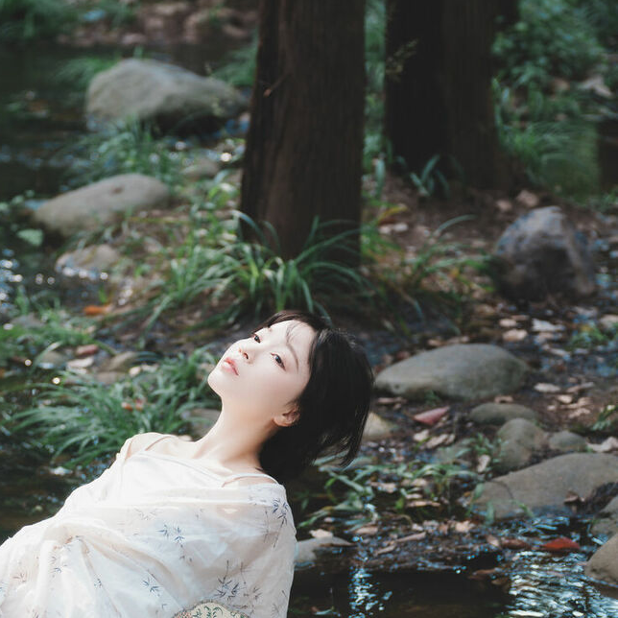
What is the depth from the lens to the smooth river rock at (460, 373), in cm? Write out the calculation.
Edges: (377, 375), (527, 374)
Physical size across the view ~ 32.0 cm
Size in pixels = sqrt((527 - 377)**2 + (375 - 374)**2) = 150 px
Focal length ~ 2980 px
Distance = focal length * physical size / size in pixels = 2980 * 32.0 / 150 = 635.7 cm
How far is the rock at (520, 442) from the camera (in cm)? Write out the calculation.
Edges: (517, 417), (517, 470)
Physical size across the view ~ 10.6 cm
Size in pixels = 470 - 417 = 53 px
Distance = focal length * physical size / size in pixels = 2980 * 10.6 / 53 = 596.0 cm
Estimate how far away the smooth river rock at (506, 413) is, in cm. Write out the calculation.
Edges: (467, 415), (535, 413)
Physical size across the view ~ 14.4 cm
Size in pixels = sqrt((535 - 467)**2 + (415 - 413)**2) = 68 px
Distance = focal length * physical size / size in pixels = 2980 * 14.4 / 68 = 631.1 cm
